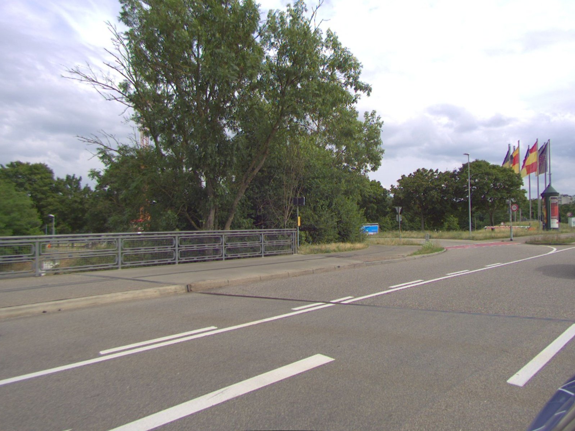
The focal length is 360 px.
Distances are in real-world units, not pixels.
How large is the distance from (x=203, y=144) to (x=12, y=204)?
3924 centimetres

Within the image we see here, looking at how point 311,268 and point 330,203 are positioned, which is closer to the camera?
point 311,268

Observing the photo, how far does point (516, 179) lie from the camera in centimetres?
6064

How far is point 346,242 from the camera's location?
66.8ft

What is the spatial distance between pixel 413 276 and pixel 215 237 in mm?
6884

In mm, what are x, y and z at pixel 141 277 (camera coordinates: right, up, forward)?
(-3724, -1515, 9074)

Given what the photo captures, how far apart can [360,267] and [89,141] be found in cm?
1688

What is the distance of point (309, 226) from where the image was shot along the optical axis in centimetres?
1844

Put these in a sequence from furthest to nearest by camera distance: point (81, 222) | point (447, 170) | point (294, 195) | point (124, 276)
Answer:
1. point (447, 170)
2. point (81, 222)
3. point (294, 195)
4. point (124, 276)

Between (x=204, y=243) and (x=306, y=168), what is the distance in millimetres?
8999

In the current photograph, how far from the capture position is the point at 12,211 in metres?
39.8

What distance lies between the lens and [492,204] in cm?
6995

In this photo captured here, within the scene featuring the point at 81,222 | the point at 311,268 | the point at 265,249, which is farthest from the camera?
the point at 81,222

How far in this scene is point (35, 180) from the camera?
61.8 metres

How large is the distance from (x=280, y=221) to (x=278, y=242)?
3.40 m

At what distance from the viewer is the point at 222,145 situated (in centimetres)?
1298

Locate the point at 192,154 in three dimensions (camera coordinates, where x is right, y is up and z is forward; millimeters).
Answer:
(-3070, 1906, 11516)

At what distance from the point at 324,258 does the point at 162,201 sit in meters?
7.04

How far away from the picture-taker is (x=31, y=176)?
61.2m

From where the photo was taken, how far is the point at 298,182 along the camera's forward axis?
1981cm

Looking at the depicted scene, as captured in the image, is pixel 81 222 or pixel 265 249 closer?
pixel 265 249

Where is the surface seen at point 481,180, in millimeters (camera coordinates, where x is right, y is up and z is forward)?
(32662, 5675, 60419)

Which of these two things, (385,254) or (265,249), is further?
(385,254)
